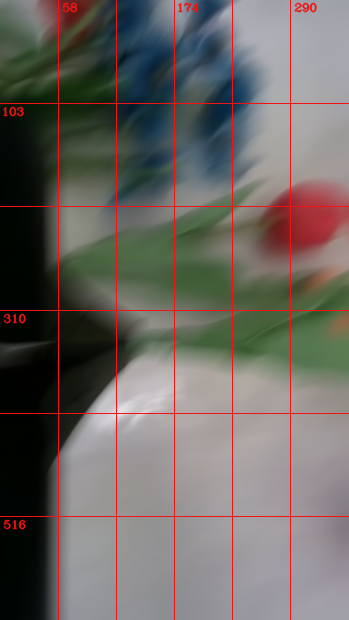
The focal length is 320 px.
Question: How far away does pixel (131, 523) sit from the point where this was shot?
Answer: Close to 16.6 cm.

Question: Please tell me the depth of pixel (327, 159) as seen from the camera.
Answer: 20.6 cm from the camera.

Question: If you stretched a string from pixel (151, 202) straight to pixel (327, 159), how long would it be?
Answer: Straight line: 12.4 cm.

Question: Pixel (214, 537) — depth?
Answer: Close to 17.5 cm.

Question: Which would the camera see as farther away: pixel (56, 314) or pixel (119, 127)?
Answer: That would be pixel (119, 127).

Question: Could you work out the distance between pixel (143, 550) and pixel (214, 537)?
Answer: That's roughly 4.0 cm.

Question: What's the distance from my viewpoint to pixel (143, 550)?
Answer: I'd estimate 16.6 cm.

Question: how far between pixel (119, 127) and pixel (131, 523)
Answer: Straight line: 21.4 cm.

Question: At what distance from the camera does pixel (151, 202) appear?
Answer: The camera is 17.8 cm from pixel (151, 202).

